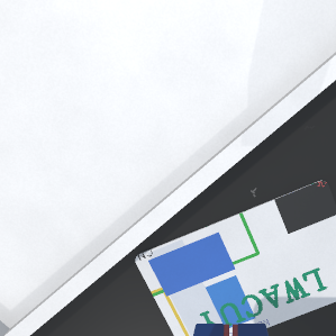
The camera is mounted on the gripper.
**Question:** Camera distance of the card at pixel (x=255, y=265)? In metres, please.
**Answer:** It's roughly 0.171 metres from the lens.

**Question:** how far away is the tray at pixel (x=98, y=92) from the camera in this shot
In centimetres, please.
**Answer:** I'd say 16.3 centimetres.

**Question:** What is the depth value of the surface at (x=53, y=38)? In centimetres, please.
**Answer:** Approximately 16.2 centimetres.

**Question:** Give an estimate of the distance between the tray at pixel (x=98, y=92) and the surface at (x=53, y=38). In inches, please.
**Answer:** Estimated: 0.9 inches.

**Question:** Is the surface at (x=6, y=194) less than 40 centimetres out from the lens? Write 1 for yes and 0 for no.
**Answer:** 1

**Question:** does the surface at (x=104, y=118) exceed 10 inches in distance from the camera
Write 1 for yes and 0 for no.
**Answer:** 0

